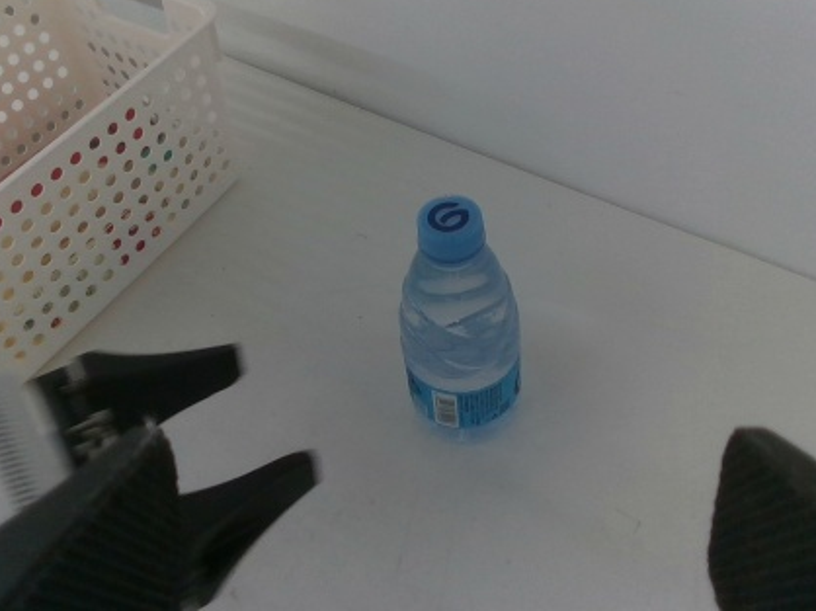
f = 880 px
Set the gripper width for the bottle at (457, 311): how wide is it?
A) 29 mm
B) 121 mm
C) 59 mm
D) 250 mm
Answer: C
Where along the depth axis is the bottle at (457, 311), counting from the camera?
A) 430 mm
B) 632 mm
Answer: A
